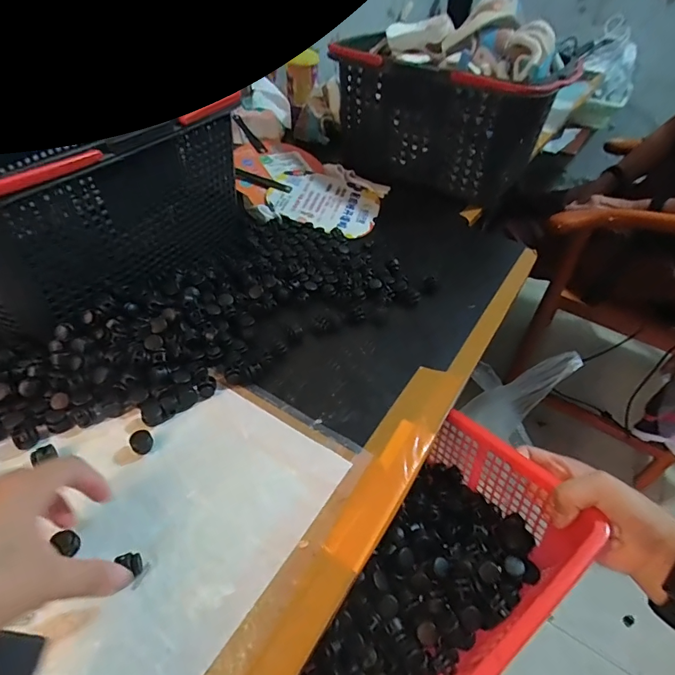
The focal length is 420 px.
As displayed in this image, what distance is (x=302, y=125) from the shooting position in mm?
792

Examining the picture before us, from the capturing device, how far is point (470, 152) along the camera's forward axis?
2.055 ft

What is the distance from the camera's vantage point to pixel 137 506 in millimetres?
317

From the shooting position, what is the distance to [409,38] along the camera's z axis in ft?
1.992

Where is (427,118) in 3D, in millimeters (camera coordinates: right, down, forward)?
(133, -325, 628)

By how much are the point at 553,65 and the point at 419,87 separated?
18.6 cm

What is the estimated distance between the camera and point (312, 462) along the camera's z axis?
0.346 metres

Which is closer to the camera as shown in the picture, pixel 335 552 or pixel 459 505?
pixel 335 552

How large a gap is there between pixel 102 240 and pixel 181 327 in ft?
0.338

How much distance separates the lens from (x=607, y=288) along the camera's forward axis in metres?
1.144

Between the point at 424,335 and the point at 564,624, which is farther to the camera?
the point at 564,624

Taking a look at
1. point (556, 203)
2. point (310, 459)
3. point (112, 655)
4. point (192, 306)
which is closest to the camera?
point (112, 655)

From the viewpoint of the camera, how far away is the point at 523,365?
1172mm

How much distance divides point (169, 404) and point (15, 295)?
0.154 m

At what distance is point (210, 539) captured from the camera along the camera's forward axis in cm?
30.1

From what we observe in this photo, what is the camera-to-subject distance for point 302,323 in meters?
0.450

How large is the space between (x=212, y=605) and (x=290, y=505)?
80 mm

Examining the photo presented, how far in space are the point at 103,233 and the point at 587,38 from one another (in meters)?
1.740

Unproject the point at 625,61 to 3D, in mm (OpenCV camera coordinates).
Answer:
(898, -860, 1323)

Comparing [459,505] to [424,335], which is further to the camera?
[424,335]

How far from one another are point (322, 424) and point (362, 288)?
18.5cm

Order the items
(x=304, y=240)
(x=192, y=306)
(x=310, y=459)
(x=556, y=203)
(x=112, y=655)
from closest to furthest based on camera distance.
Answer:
(x=112, y=655), (x=310, y=459), (x=192, y=306), (x=304, y=240), (x=556, y=203)

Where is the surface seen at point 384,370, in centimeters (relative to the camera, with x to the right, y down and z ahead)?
(4.7, 3.3, 42.3)
